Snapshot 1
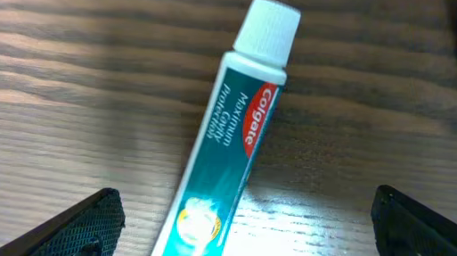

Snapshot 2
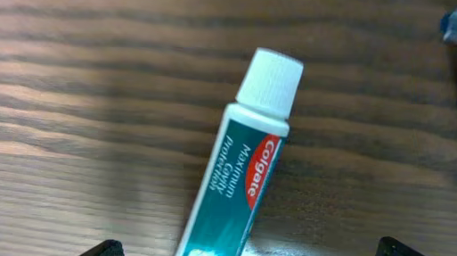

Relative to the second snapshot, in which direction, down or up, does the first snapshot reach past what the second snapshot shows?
down
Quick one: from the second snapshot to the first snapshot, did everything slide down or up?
up
